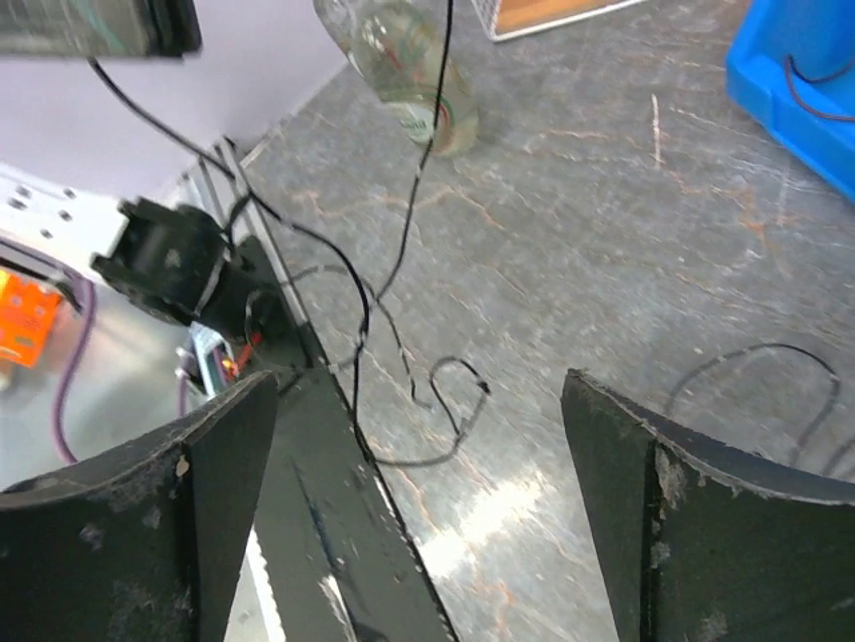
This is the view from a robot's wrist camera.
From the wrist camera view, how far is the blue bin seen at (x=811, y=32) from the fingertips? Roughly is fine. That's about 329 millimetres.
